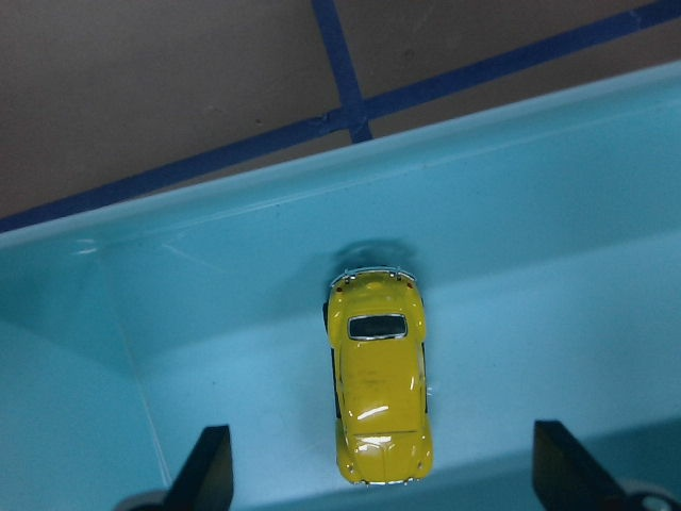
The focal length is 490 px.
Prompt: how far away is the spot at pixel (266, 355) from the camera in this shot
Answer in centimetres. Leave out the unit.
Response: 25.4

Prompt: Depth reading at the spot at pixel (470, 315)? Answer in centimetres. Leave out the unit.
Response: 24.7

Prompt: The spot at pixel (587, 122) — depth? Answer in centimetres. Leave out the unit.
Response: 23.2

Prompt: What depth does the camera see the spot at pixel (430, 83) at? Answer in centimetres. Leave out the unit.
Response: 23.4

Prompt: Checking: how far is the spot at pixel (189, 60) from my camera right now? Answer in centimetres. Leave out the unit.
Response: 23.7

Prompt: Would you say the spot at pixel (481, 359) lies more than 48 cm from where the camera is?
Response: No

Prompt: How far away does the spot at pixel (433, 283) sit from the point where this was shot? Answer in centimetres. Leave out the unit.
Response: 24.5

